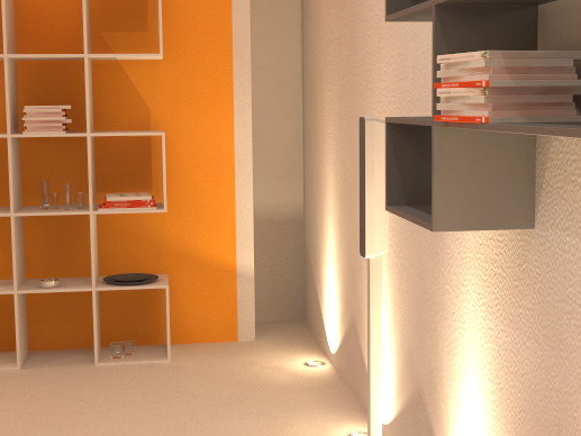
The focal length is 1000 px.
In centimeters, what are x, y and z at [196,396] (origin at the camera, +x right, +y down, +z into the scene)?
(-44, 83, 468)

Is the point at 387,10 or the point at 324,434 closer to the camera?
the point at 387,10

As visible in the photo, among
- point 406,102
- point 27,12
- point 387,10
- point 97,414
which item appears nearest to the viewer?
point 387,10

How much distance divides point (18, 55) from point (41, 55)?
109 mm

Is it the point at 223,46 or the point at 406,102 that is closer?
the point at 406,102

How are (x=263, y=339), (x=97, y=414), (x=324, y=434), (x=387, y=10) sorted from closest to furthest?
(x=387, y=10)
(x=324, y=434)
(x=97, y=414)
(x=263, y=339)

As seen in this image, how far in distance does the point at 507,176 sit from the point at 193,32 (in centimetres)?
343

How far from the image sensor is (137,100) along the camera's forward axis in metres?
5.49

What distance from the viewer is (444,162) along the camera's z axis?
2336mm

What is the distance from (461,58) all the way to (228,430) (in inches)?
98.8

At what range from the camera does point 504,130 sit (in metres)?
1.86

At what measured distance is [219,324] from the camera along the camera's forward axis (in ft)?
18.7

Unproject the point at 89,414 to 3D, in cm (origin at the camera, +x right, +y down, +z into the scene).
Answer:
(-89, 87, 443)

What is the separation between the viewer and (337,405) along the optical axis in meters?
4.51

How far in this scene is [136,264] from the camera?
18.4 feet

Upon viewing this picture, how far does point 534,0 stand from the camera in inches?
87.0

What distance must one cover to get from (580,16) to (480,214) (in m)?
0.52

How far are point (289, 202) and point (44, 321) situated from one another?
1.64 meters

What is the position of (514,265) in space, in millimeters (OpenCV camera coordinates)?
(569, 121, 2530)

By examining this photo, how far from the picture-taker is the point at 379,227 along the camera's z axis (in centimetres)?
316

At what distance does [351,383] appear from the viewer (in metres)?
4.72

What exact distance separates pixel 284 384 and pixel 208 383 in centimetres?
37

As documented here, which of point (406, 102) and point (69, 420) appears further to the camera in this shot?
point (69, 420)
